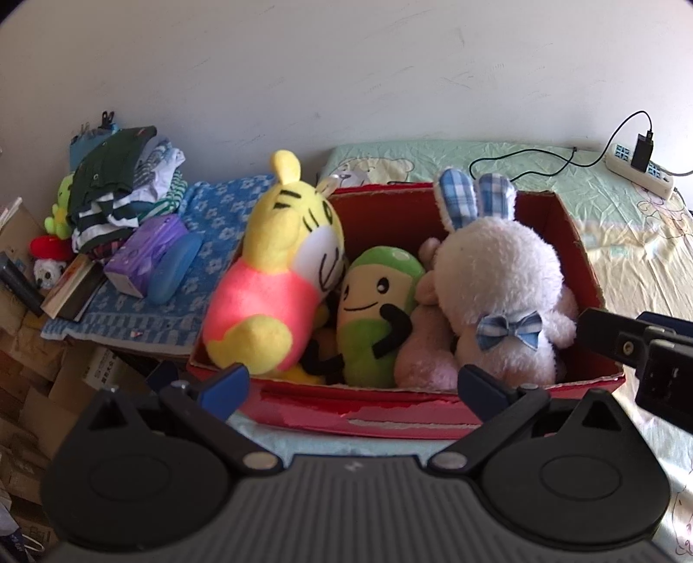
The surface at 609,200 lies at roughly 16.6 inches from the camera.
The surface at 316,433 lies at roughly 10.9 inches from the camera.
Comparing the surface at 213,338 with the surface at 98,151, the nearer to the camera is the surface at 213,338.
The surface at 501,326 sits 6.6 inches from the camera.
From the lens, the surface at 313,443 is about 10.6 inches away.
